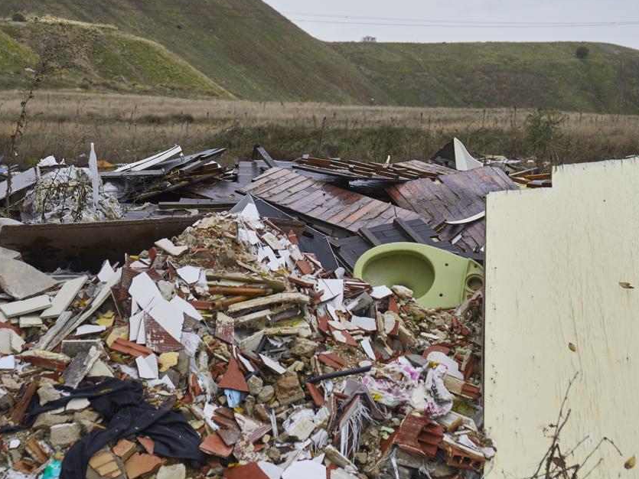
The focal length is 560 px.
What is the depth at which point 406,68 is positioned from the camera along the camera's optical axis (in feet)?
216

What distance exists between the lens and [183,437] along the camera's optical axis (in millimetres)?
3159

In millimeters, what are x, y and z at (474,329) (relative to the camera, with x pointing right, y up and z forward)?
(1245, -720, 4458)

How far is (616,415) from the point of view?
133 inches

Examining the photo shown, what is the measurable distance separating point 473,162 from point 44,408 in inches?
335

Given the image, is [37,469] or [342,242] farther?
[342,242]

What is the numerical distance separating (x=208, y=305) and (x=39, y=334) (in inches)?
45.1

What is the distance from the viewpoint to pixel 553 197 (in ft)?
15.2

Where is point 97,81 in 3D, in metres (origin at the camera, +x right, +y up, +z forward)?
(-12.95, 9.23, 32.60)

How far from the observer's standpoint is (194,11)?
6042cm

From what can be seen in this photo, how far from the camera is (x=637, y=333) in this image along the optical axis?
12.2 ft

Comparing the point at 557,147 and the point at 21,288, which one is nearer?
the point at 21,288

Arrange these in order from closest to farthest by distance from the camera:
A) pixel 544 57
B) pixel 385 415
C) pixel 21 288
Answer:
pixel 385 415 → pixel 21 288 → pixel 544 57

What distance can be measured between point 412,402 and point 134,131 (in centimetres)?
1439

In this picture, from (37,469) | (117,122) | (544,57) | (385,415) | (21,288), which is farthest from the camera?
(544,57)

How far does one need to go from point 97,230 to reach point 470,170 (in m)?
5.27

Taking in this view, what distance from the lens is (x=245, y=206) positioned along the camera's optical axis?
6.25 metres

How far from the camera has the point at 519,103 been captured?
55017 millimetres

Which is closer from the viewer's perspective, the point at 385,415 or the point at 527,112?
the point at 385,415

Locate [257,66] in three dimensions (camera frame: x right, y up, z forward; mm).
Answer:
(-6223, 17417, 55879)

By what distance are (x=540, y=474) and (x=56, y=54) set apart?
7940 mm

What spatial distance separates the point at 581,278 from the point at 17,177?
7.90 metres

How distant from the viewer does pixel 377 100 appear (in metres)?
58.5
